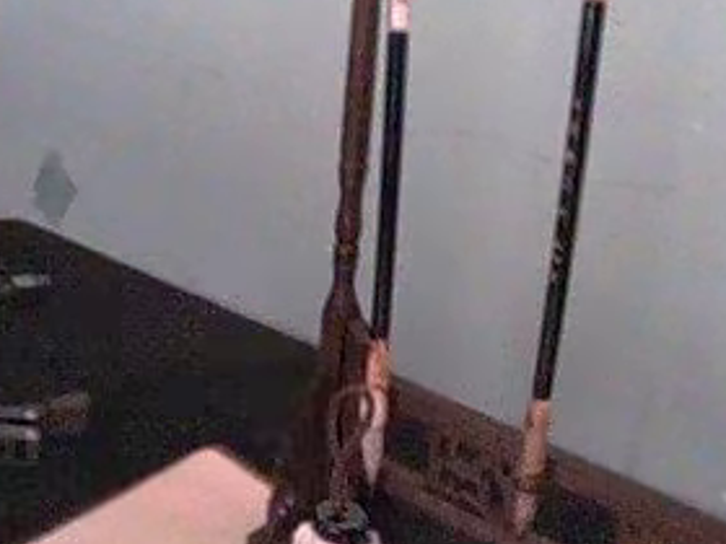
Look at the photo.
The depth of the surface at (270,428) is 64 cm.
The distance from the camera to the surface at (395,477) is 49 cm.
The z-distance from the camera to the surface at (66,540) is 53 cm.
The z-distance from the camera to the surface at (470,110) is 61 cm.
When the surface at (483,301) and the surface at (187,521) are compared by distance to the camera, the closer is the surface at (187,521).
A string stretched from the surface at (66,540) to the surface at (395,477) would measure 18 cm.
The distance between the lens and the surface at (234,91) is 73 cm.
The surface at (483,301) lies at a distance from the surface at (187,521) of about 23 cm.
